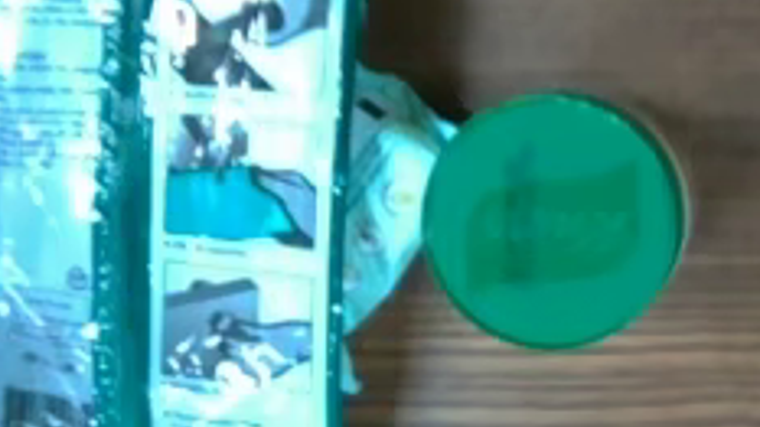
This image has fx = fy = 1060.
**Question:** To grasp the green lid, what opening width is needed?
(A) 6.7 centimeters (B) 13.3 centimeters (C) 26.4 centimeters
**Answer:** A

